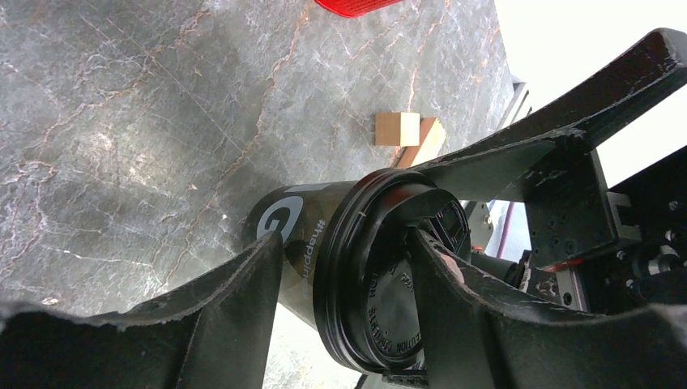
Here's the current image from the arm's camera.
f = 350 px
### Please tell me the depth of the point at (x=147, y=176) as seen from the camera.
Approximately 16.2 centimeters.

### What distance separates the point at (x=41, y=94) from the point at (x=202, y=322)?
Approximately 12.8 centimeters.

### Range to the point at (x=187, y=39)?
Approximately 16.8 centimeters.

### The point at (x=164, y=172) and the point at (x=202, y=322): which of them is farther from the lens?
The point at (x=164, y=172).

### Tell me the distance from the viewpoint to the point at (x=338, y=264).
Approximately 12.5 centimeters.

